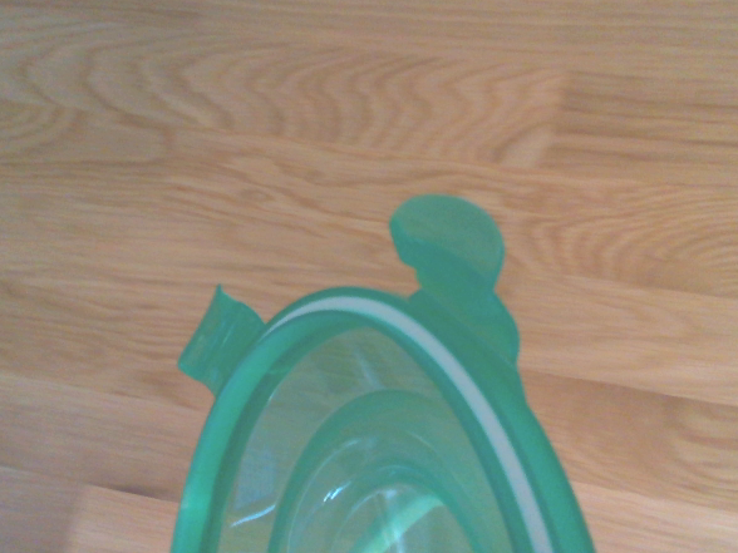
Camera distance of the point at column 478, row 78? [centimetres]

36.3 centimetres

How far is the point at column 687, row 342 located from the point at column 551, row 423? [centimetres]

7.1 centimetres

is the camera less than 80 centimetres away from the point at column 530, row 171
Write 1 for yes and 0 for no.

1

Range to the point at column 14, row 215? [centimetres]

39.5 centimetres

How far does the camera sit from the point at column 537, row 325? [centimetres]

35.8 centimetres

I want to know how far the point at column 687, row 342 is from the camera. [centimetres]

34.9 centimetres

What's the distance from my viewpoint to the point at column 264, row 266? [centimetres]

37.6 centimetres

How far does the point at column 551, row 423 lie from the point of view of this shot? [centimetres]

35.6 centimetres

